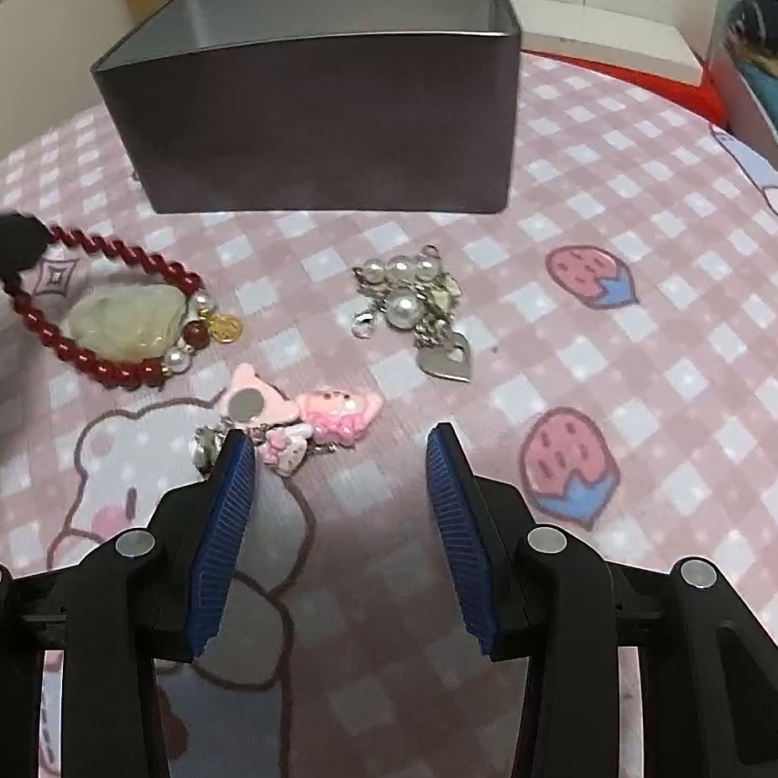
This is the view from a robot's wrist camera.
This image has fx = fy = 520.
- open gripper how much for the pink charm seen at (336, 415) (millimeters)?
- 20 millimeters.
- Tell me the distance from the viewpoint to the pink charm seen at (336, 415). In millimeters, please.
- 135 millimeters.
